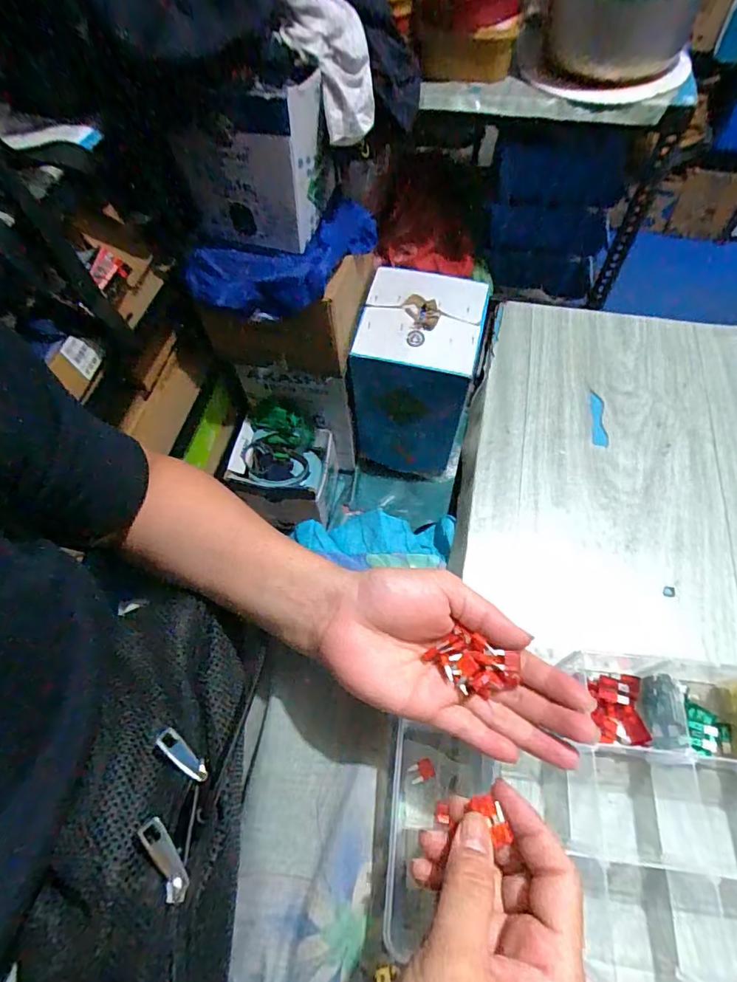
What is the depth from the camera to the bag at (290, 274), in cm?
86.3
